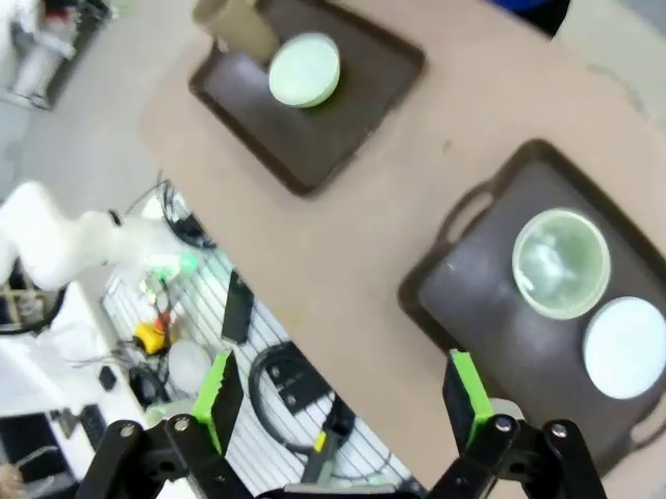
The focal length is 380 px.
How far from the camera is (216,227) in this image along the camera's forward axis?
62.8 centimetres

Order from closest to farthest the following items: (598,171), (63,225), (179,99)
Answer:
(598,171), (63,225), (179,99)

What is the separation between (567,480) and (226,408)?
4.07 inches

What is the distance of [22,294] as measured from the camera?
7.385ft

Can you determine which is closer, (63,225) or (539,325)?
(539,325)

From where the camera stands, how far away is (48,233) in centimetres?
49.5

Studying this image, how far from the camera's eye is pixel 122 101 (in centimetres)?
215.5

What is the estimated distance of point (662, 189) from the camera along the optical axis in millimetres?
364

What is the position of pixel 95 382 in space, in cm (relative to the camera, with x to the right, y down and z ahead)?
(-64.9, 33.3, 82.7)

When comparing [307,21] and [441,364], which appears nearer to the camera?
[441,364]

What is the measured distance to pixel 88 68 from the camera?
248.1 centimetres

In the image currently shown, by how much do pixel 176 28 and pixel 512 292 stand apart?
8.385 feet

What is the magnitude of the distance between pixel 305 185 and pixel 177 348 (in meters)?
0.484

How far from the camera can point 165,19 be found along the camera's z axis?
2079 mm

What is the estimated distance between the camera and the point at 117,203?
81.34 inches

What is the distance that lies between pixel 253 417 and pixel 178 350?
22.0 centimetres

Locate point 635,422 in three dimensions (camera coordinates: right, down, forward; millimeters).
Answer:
(396, 220, 355)

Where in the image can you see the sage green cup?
(559, 263)
